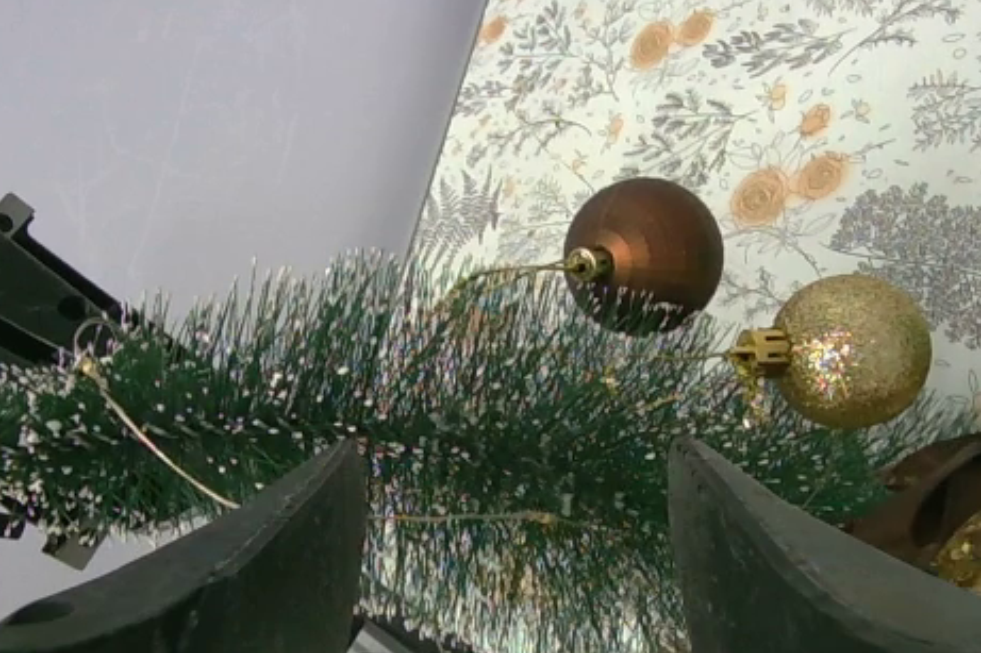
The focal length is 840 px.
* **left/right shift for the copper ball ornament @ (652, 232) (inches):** 1.5 to the right
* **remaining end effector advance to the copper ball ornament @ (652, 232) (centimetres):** 9.5
